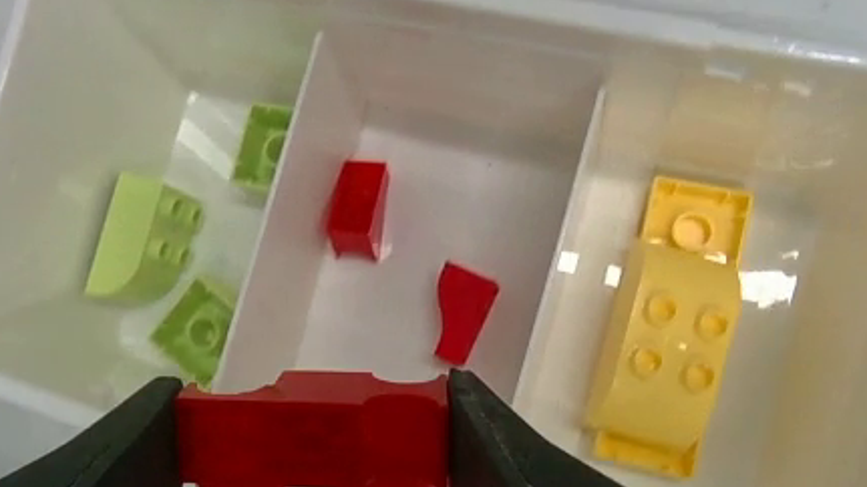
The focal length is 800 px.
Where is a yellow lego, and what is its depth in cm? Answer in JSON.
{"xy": [676, 304], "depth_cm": 23.8}
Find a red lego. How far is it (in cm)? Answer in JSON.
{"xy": [355, 218], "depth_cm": 28.3}
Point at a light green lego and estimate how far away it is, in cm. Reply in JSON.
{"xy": [153, 222], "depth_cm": 28.8}
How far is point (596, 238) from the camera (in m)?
0.278
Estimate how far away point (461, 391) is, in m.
0.133
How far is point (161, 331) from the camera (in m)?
0.295
